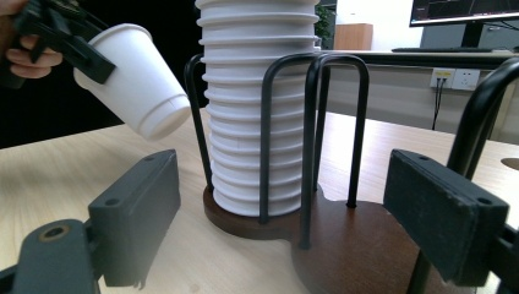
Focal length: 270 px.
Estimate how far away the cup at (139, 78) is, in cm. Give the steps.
Actual span ≈ 7.4 cm
Edges: (112, 111), (160, 54)
Apparent span = √((160 - 112)² + (111 - 54)²) = 75 px
Distance from the camera = focal length × actual span / apparent span = 270 × 7.4 / 75 = 26.6 cm
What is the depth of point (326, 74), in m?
0.200
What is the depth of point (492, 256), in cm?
6.3
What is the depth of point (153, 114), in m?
0.256
